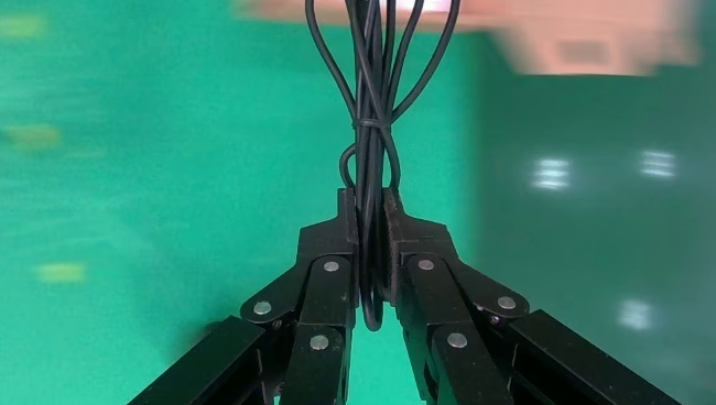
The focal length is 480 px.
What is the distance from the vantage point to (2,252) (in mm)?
217

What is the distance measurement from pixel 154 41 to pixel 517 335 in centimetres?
21.8

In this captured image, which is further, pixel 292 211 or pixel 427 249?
pixel 292 211

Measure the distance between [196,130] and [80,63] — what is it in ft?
0.200

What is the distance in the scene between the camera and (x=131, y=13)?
226mm

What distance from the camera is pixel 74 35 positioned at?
0.217 meters

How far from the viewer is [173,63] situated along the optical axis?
0.239 meters

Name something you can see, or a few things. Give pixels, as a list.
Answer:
- thin mouse cord (370, 62)

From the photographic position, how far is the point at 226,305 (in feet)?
0.889

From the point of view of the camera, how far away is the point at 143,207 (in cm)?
24.4

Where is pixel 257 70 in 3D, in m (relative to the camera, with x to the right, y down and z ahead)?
(-0.055, -0.072, 0.260)

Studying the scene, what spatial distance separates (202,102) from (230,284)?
10.2cm

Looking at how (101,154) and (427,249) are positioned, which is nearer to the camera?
(427,249)

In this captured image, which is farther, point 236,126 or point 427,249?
point 236,126

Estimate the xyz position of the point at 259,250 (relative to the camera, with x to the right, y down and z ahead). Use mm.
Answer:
(-57, 28, 276)

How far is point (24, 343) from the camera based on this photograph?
0.745 feet

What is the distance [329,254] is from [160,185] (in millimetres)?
159

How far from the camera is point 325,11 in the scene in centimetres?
26.7
